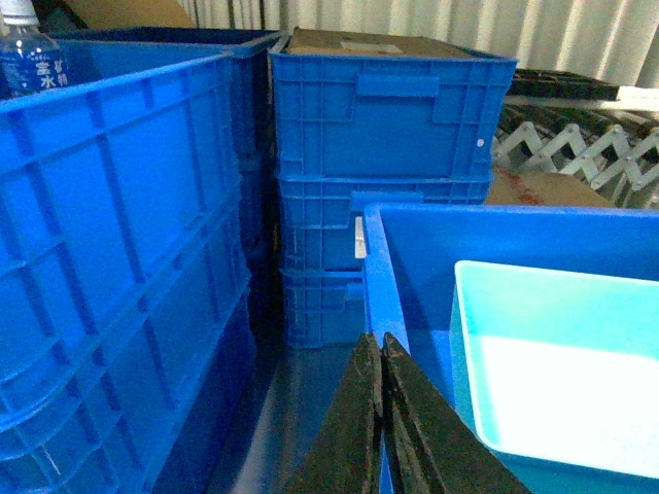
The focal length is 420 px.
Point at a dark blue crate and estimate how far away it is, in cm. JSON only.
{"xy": [323, 303], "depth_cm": 69.5}
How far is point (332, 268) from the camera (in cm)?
66.0
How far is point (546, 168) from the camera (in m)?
1.062
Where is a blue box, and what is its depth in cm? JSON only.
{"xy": [417, 117], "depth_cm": 54.9}
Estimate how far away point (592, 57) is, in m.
1.455
